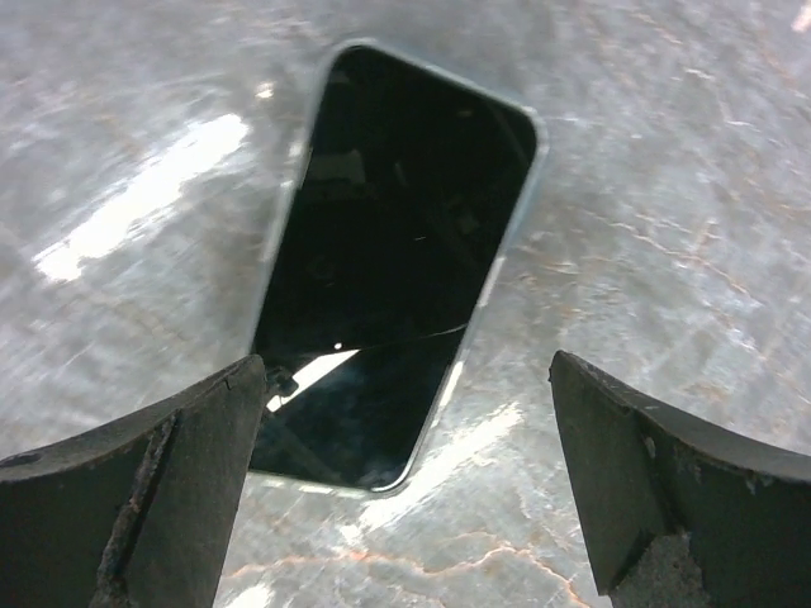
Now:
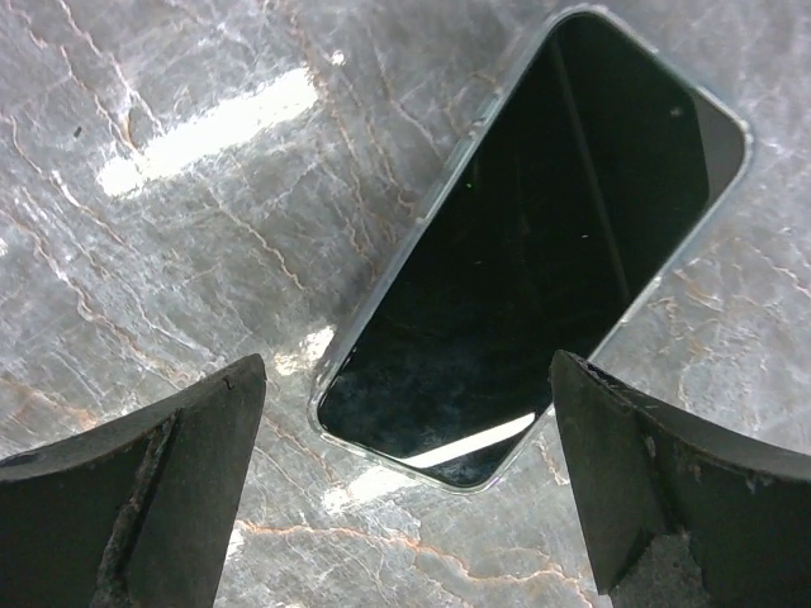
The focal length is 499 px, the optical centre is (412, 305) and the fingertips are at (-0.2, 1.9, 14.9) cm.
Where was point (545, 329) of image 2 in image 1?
[410, 329]
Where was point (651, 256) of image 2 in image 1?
[488, 241]
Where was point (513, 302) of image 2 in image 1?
[372, 310]
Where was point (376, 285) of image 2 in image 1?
[248, 325]
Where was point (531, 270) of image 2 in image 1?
[382, 279]
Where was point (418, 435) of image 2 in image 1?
[328, 452]
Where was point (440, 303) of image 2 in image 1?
[308, 328]
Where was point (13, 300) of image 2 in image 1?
out of view
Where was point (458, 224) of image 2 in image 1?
[303, 254]
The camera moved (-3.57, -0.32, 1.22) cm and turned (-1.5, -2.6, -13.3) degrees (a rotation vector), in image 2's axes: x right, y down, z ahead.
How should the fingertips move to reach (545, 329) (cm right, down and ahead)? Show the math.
Same point in image 1: (410, 329)
Lens distortion: small
Without the rotation = (410, 329) rotated by (1.5, 2.6, 13.3) degrees = (428, 318)
Shift in x = 428 - 545 = -117 px
Pixels from centre = 428 - 412 = 16 px
Depth = (focal length × move right - pixels from centre × move ahead) / shift = (499 × (-3.57) - 16 × 1.22) / (-117) = (-1781.43 - 19.52) / (-117) = -1800.95 / (-117) = 15.4 cm
Right of the camera = (x - centre x) × depth / focal length = (545 - 412) × 15.4 / 499 = 4.1 cm
Down from the camera = (y - centre y) × depth / focal length = (329 - 305) × 15.4 / 499 = 0.7 cm
From the fingertips = (right, down, depth) - fingertips = (4.1, 0.7, 15.4) - (-0.2, 1.9, 14.9) = (4.3, -1.2, 0.5) cm
Is that point where the fingertips would close? maybe
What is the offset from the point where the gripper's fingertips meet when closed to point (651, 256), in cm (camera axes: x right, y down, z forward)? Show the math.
Same point in image 1: (488, 241)
Lens distortion: small
Without the rotation = (488, 241) rotated by (1.5, 2.6, 13.3) degrees = (526, 249)
Shift in x = 526 - 651 = -125 px
Pixels from centre = 526 - 412 = 114 px
Depth = (focal length × move right - pixels from centre × move ahead) / shift = (499 × (-3.57) - 114 × 1.22) / (-125) = (-1781.43 - 139.08) / (-125) = -1920.51 / (-125) = 15.4 cm
Right of the camera = (x - centre x) × depth / focal length = (651 - 412) × 15.4 / 499 = 7.4 cm
Down from the camera = (y - centre y) × depth / focal length = (256 - 305) × 15.4 / 499 = -1.5 cm
From the fingertips = (right, down, depth) - fingertips = (7.4, -1.5, 15.4) - (-0.2, 1.9, 14.9) = (7.6, -3.4, 0.5) cm
Is that point where the fingertips would close? no
